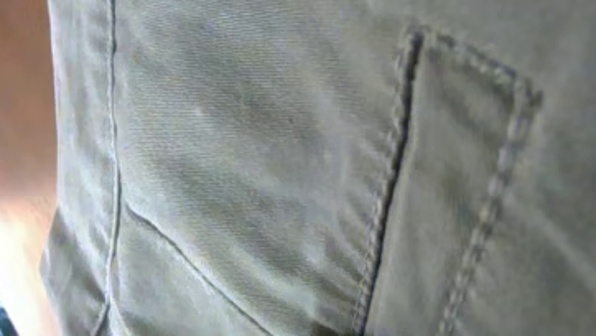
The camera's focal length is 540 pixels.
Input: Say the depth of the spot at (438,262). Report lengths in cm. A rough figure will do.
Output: It's 7cm away.
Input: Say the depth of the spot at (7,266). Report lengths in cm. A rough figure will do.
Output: It's 42cm away.
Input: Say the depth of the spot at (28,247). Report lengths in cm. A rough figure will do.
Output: It's 33cm away.
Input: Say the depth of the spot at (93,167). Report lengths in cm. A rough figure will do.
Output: It's 17cm away.
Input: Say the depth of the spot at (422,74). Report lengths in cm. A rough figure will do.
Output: It's 7cm away.
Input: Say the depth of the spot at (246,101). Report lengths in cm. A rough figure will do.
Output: It's 10cm away.
